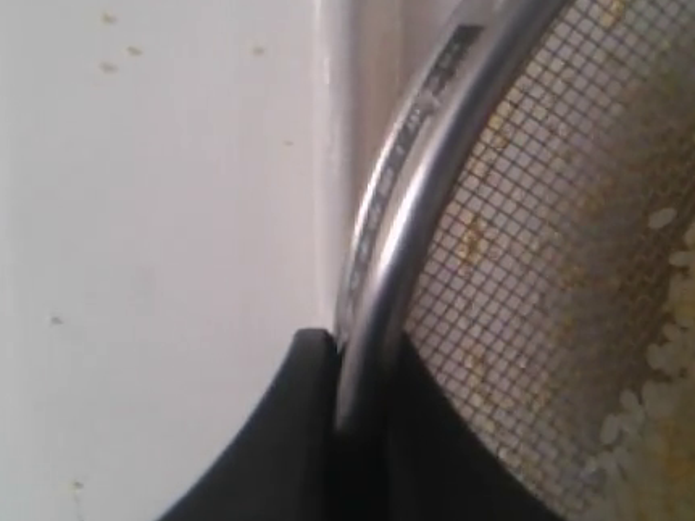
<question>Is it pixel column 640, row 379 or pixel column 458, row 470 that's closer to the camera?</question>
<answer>pixel column 458, row 470</answer>
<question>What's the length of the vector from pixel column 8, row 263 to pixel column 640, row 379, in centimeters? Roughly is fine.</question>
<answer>about 12cm</answer>
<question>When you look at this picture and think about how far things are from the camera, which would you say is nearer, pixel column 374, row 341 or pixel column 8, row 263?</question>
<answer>pixel column 374, row 341</answer>
